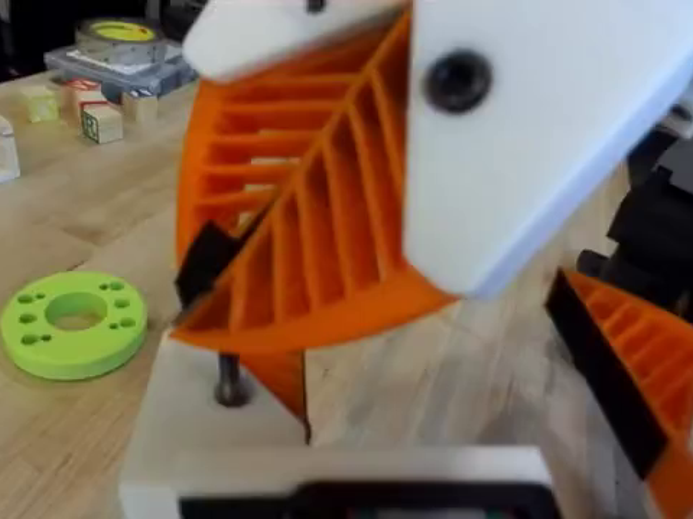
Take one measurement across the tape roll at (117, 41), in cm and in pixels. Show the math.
Actual size ≈ 10.1 cm
Edges: (77, 41), (159, 41)
Apparent size = 159 - 77 = 82 px
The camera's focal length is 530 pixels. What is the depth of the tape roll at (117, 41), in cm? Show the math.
Depth = focal length × actual size / apparent size = 530 × 10.1 / 82 = 65.3 cm
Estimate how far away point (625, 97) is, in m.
0.08
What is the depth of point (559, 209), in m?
0.09
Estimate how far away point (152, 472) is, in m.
0.11
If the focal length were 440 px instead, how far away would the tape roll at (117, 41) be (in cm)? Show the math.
Depth = focal length × actual size / apparent size = 440 × 10.1 / 82 = 54.2 cm
